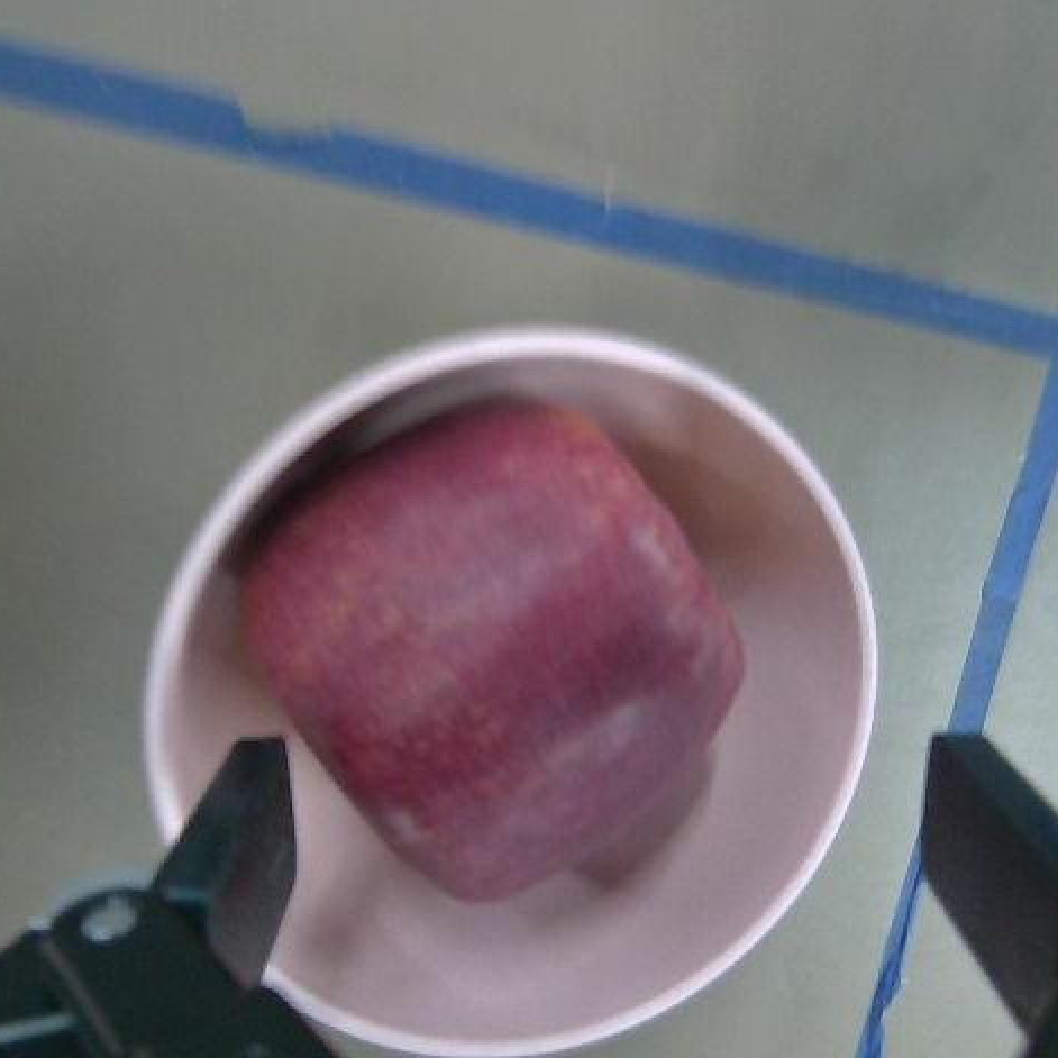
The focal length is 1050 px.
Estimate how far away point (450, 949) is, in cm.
19.1
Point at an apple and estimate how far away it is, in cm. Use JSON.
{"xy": [493, 632], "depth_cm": 15.1}
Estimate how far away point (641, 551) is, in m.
0.156
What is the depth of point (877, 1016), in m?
0.265
